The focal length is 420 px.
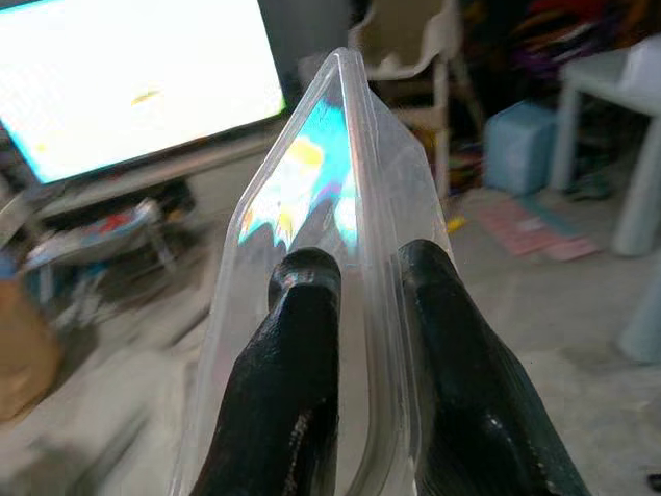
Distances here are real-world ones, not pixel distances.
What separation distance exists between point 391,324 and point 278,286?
0.023 m

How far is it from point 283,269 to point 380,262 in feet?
0.072

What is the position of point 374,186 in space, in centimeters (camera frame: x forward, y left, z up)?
(11.1, -1.1, 1.6)

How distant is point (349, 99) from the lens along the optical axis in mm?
142

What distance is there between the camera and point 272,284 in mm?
84

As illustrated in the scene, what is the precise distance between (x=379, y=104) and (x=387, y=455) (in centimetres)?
11.6

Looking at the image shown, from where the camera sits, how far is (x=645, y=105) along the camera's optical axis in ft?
3.279

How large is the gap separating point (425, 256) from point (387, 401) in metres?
0.031

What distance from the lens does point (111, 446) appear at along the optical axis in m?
1.054

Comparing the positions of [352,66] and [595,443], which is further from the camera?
[595,443]

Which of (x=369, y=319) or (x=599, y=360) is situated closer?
(x=369, y=319)

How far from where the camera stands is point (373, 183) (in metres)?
0.111

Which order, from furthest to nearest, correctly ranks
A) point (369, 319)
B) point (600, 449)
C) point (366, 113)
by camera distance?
point (600, 449) → point (366, 113) → point (369, 319)

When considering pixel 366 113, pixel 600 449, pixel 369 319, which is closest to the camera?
pixel 369 319

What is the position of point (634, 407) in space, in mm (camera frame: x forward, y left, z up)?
(882, -633, -333)

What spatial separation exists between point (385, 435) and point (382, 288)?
0.028 meters

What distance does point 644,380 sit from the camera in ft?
2.993

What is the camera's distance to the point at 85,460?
1.039 metres

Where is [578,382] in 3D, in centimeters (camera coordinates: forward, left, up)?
(93.6, -54.8, -29.8)

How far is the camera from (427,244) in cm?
9.3

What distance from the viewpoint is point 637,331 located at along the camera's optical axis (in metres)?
0.909

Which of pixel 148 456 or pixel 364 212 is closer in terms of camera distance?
pixel 364 212

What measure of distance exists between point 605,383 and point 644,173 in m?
0.555
